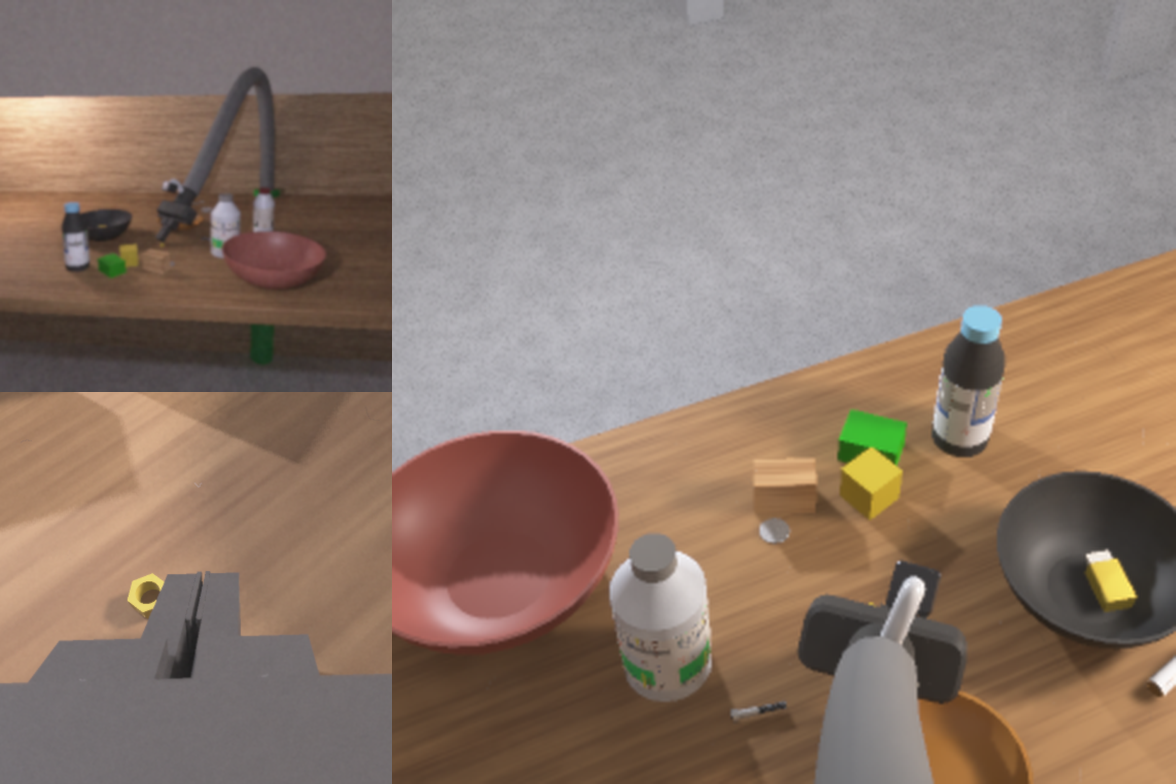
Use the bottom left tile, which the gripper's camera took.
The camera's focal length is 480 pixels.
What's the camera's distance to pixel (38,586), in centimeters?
13.8
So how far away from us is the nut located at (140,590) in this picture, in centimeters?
13.0
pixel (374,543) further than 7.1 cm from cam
Yep.
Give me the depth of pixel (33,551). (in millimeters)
144
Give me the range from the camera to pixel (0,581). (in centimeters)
14.1
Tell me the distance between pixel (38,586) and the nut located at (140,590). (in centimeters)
3.0
